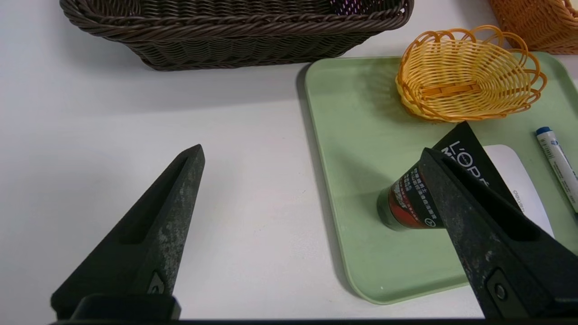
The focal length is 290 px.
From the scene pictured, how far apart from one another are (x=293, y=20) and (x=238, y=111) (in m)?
0.112

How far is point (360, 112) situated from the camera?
33.9cm

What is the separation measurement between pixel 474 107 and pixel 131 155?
15.19 inches

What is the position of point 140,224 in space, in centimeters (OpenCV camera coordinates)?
(-4.1, 1.6, 8.0)

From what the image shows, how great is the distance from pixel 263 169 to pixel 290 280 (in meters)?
0.110

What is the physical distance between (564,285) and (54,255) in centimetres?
31.9

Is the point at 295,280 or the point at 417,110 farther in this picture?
the point at 417,110

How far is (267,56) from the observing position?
0.321 metres

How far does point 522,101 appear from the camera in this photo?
12.73 inches

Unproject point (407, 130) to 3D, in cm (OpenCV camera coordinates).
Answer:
(14.1, -4.0, 34.2)

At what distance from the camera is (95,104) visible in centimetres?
29.4

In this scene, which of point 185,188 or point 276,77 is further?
point 276,77

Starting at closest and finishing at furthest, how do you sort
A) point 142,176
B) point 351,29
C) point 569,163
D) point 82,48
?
point 351,29, point 142,176, point 82,48, point 569,163

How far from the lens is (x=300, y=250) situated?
0.911 feet

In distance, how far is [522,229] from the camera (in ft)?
0.256

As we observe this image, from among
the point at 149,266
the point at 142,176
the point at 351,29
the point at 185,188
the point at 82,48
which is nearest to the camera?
the point at 149,266

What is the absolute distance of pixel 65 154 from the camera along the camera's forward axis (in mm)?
273

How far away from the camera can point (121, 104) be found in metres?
0.298

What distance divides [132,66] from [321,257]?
28.3cm

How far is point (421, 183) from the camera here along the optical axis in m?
0.235

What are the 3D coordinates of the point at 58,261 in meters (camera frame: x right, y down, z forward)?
(-0.194, 0.082, 0.243)

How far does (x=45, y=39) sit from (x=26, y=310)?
0.268 metres
